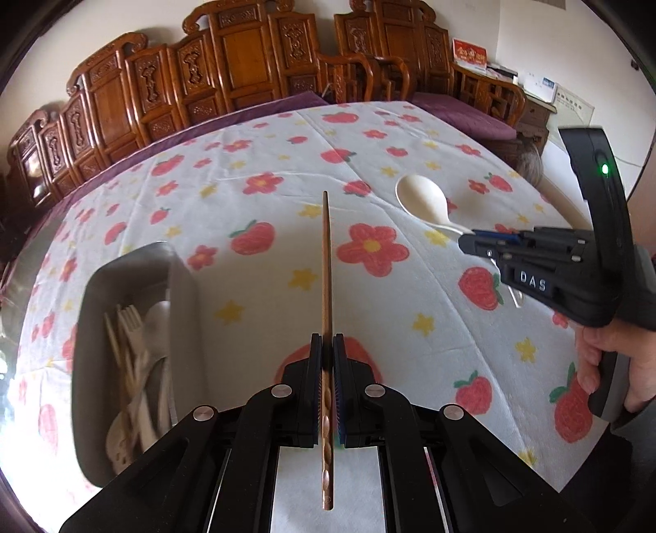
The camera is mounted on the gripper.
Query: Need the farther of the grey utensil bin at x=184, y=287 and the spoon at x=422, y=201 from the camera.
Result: The spoon
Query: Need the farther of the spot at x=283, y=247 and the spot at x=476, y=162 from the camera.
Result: The spot at x=476, y=162
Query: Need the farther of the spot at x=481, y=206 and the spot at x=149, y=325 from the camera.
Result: The spot at x=481, y=206
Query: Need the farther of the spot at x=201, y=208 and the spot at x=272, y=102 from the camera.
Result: The spot at x=272, y=102
